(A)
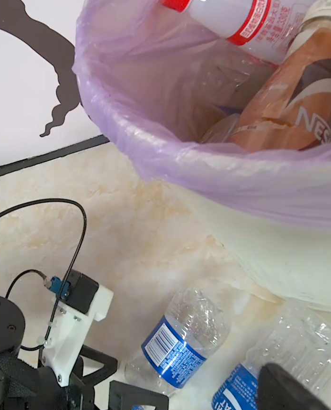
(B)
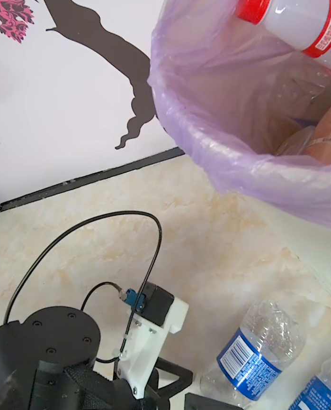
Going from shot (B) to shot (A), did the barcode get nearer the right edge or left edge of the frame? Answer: left edge
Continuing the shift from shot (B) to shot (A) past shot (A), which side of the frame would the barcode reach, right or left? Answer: left
